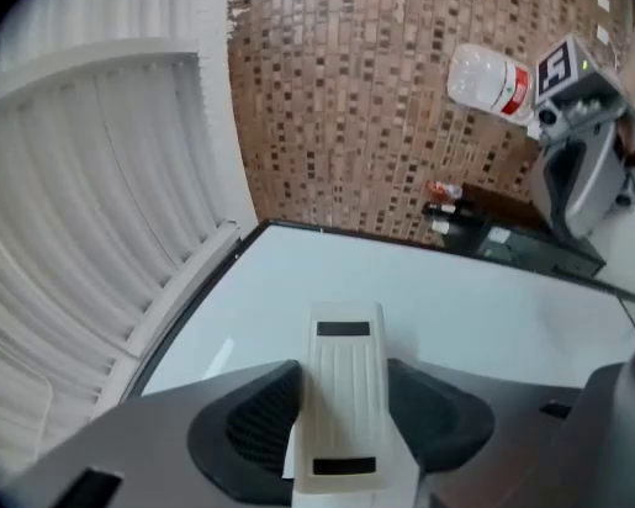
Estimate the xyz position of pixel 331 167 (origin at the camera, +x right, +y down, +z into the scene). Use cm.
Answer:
(7.7, -55.3, 112.9)

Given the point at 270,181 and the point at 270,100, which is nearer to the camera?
the point at 270,100

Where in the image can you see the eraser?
[344,379]

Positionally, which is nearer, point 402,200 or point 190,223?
point 402,200

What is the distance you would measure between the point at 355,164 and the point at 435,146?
0.479m

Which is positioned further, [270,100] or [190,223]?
[190,223]

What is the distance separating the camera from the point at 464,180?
883mm

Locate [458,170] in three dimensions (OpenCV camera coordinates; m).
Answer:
(0.807, -0.505, 0.864)

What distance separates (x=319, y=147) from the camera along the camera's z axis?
1.064 m

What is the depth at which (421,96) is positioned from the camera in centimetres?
70.1

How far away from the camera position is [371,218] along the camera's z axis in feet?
4.203

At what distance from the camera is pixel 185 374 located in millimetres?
162

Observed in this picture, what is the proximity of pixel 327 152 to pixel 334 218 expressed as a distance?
484 mm

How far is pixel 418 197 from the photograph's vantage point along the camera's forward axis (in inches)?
41.78

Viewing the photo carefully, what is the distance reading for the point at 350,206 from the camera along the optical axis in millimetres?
1273

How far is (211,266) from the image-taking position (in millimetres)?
1618

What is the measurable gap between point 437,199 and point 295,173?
943 millimetres

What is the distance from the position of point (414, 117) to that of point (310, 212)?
942mm
